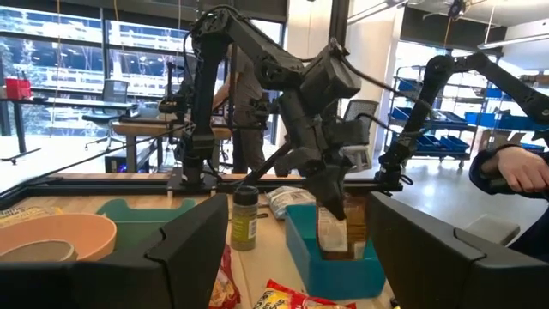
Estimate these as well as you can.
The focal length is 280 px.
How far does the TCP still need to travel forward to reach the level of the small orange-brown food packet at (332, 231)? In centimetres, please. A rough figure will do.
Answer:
Approximately 25 cm.
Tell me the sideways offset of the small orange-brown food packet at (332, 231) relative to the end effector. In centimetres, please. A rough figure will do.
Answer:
7 cm right.
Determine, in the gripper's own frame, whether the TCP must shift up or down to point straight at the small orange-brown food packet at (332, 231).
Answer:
Down.
